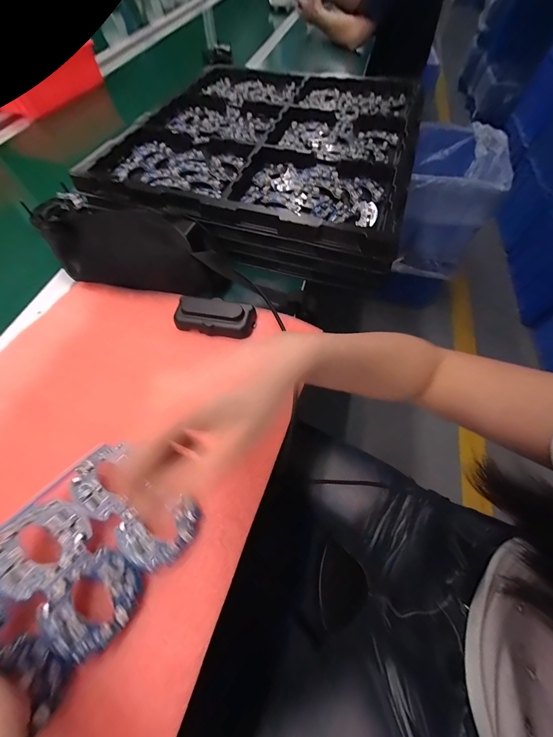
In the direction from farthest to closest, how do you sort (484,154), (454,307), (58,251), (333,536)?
(454,307) > (484,154) > (333,536) > (58,251)

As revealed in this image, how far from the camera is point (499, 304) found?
141.1 centimetres

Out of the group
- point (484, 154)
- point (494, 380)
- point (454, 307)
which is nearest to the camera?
point (494, 380)

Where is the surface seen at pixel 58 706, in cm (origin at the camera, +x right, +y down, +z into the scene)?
(-16.2, 25.2, 20.4)

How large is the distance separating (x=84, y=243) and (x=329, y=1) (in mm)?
1475

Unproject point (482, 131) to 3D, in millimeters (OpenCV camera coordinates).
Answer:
(793, -916, 1053)

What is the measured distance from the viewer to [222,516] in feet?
0.885

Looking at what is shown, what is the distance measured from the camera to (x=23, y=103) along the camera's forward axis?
696 mm

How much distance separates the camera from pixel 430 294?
1185 mm

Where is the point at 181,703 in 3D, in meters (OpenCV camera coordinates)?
(-0.074, 0.261, 0.213)

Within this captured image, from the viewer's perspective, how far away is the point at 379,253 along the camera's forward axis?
364 mm

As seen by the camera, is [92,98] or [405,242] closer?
[92,98]

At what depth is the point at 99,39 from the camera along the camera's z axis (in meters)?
1.283

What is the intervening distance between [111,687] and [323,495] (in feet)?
1.096

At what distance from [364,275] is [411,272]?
2.833ft

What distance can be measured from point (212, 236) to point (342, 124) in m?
0.365

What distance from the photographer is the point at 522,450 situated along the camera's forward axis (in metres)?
0.225

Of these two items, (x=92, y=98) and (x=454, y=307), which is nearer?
(x=92, y=98)

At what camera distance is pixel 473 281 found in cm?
129.8

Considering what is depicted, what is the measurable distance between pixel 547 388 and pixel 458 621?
27.6cm

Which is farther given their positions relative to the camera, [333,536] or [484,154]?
[484,154]

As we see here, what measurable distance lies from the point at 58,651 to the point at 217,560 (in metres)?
0.125

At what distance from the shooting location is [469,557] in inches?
13.36
